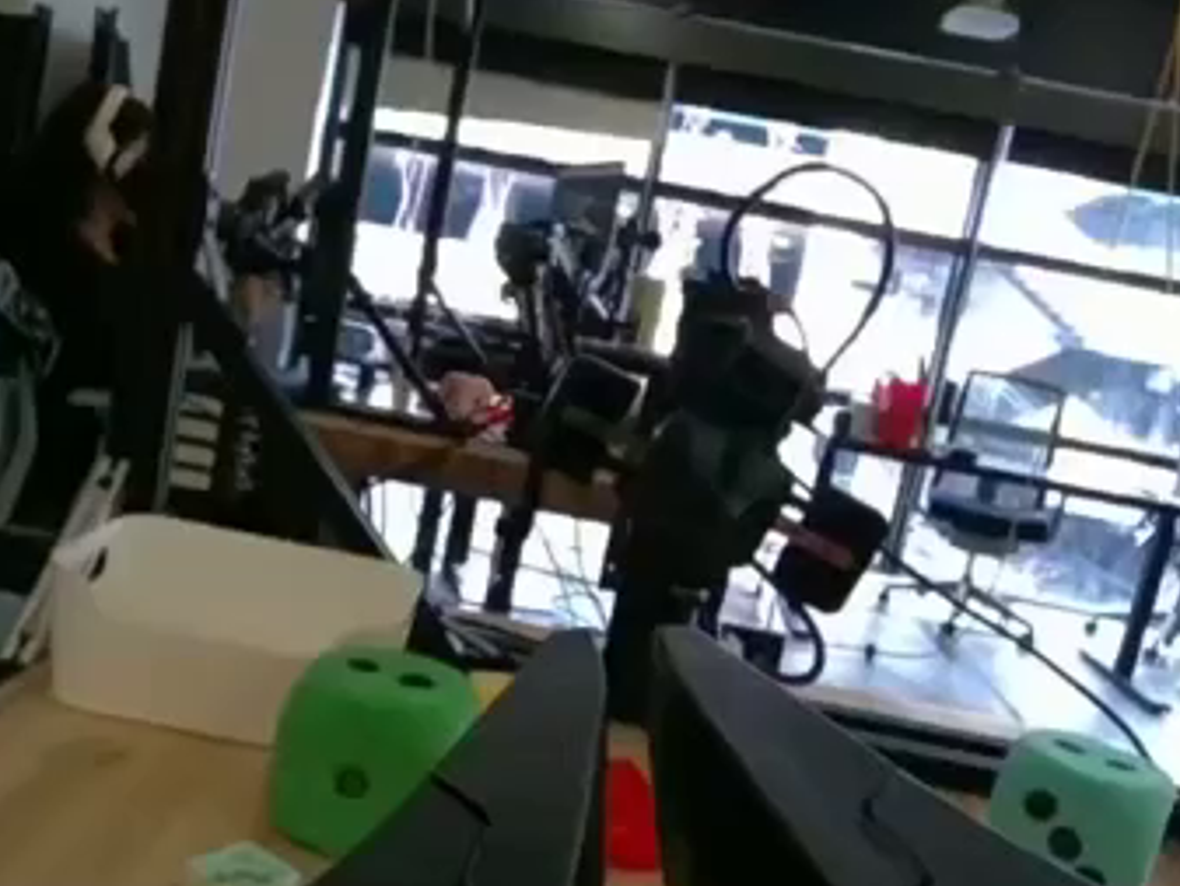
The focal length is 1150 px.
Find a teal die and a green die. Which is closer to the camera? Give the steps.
Teal die: pixel (1083, 800), depth ≈ 59.6 cm
Green die: pixel (383, 709), depth ≈ 51.1 cm
Comparison: 51.1 < 59.6
Answer: green die
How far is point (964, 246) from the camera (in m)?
4.54
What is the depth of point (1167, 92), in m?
4.40
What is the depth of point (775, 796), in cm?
7.2
